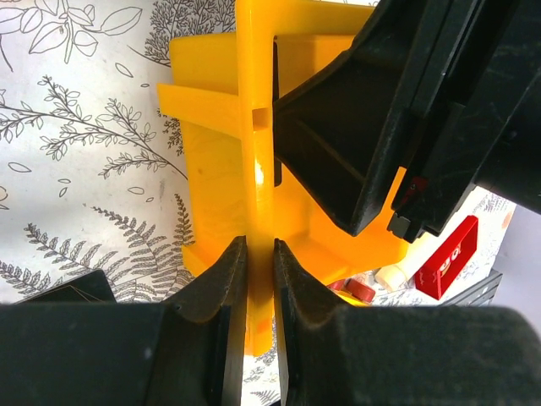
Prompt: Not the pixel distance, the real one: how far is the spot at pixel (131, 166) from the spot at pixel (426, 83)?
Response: 140 mm

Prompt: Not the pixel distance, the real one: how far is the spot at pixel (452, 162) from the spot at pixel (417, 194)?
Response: 20 mm

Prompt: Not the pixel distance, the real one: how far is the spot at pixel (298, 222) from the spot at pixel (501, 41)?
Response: 181 mm

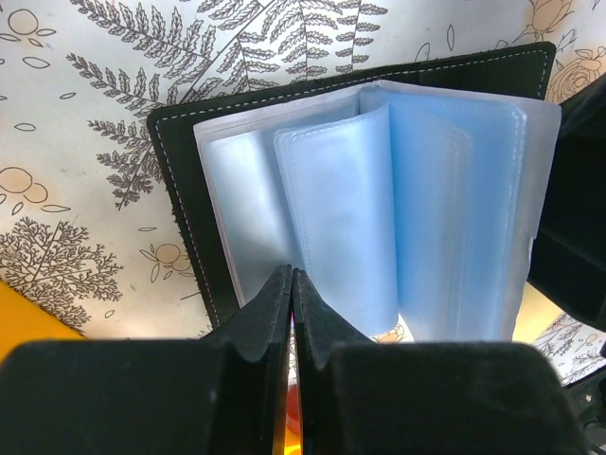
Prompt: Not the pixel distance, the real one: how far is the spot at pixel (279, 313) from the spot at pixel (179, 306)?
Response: 93 mm

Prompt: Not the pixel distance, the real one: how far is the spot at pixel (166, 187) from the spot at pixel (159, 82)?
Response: 38 mm

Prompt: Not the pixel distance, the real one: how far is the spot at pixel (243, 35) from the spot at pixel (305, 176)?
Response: 52 mm

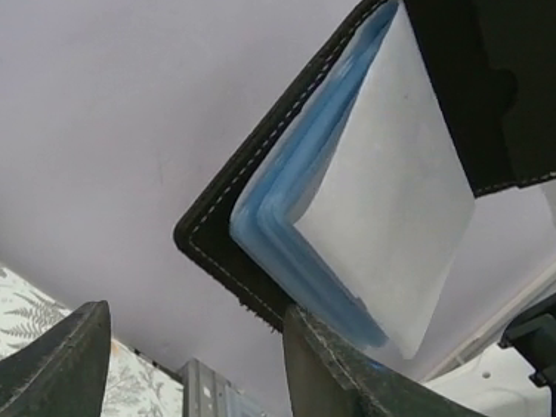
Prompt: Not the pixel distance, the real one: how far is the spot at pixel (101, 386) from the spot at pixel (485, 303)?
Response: 774 mm

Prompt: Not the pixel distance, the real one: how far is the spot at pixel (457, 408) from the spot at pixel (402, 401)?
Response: 8 mm

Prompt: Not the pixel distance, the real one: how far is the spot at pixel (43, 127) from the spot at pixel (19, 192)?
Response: 86 mm

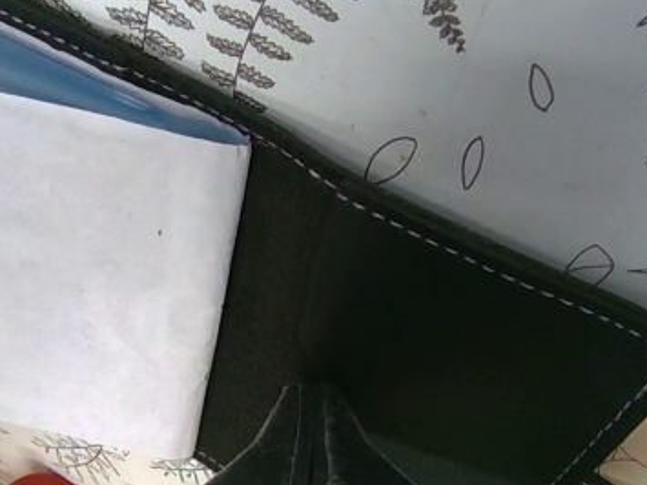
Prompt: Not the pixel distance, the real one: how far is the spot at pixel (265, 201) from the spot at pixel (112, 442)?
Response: 86 mm

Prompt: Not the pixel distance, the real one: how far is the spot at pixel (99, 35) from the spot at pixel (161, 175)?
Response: 27 mm

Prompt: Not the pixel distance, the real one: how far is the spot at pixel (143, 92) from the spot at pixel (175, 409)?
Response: 75 mm

